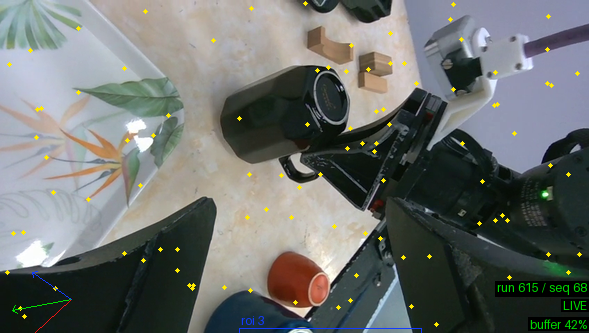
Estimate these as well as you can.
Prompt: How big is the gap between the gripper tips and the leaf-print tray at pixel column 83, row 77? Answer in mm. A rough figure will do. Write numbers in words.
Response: Two hundred three millimetres.

